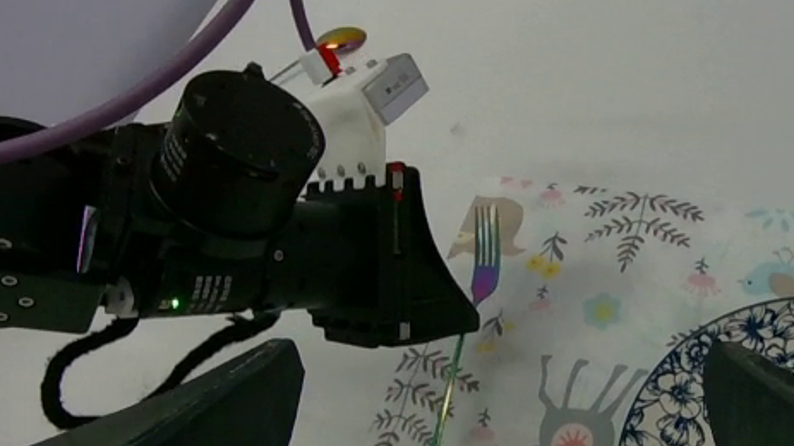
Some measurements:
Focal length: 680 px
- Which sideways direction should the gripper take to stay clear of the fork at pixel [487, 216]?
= right
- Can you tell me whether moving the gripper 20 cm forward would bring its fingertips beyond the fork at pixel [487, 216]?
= No.
